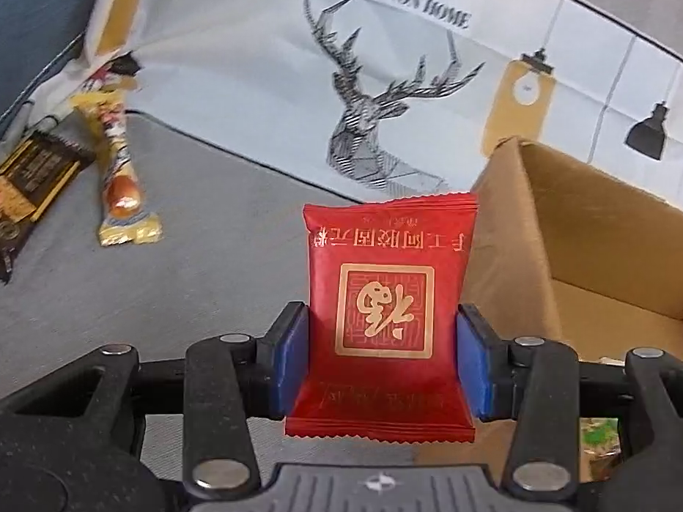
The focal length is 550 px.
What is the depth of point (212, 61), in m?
0.485
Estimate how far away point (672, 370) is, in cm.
8.4
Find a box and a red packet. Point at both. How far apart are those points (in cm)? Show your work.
Box: at (580, 258), depth: about 41.2 cm
Red packet: at (385, 265), depth: about 15.3 cm
Difference in the image plane: about 16.0 cm
Depth difference = 41.2 - 15.3 = 25.9 cm
Straight-line distance = sqrt(difference in the image plane^2 + depth difference^2) = sqrt(16.0^2 + 25.9^2) = 30.4 cm
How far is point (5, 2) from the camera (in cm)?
26.0
